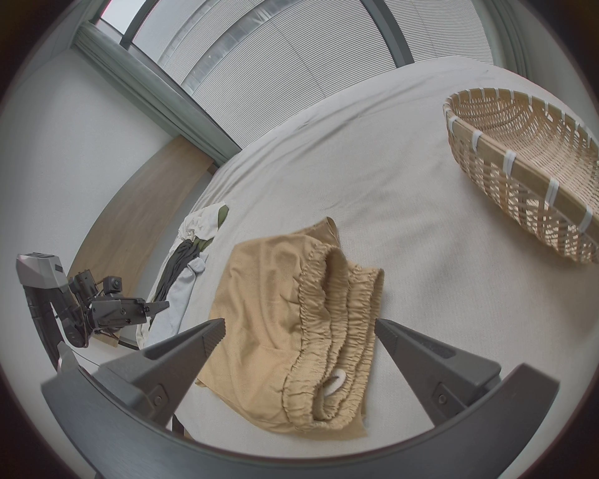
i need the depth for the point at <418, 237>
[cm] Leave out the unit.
14.3
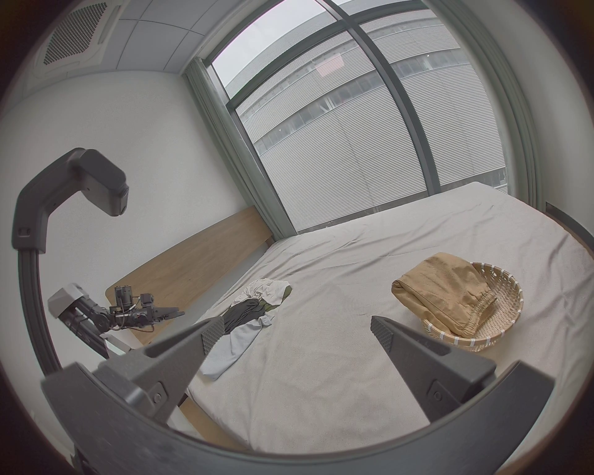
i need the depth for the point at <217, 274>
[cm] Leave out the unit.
114.3
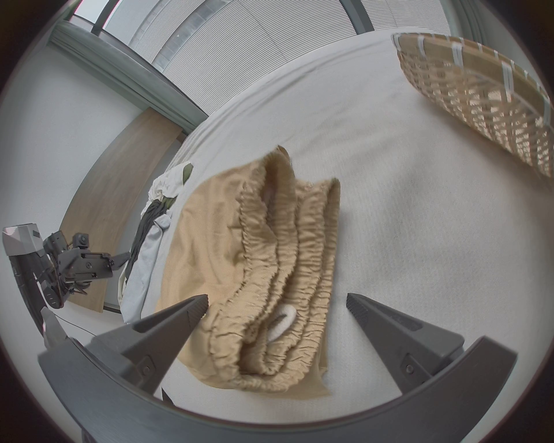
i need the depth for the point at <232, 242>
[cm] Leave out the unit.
11.9
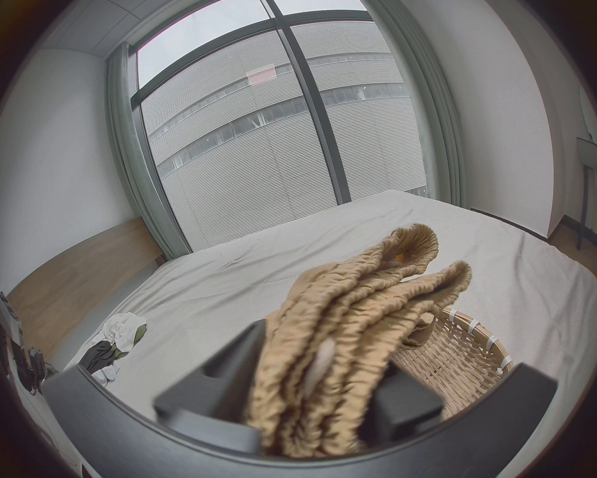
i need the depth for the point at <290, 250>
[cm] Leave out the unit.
63.4
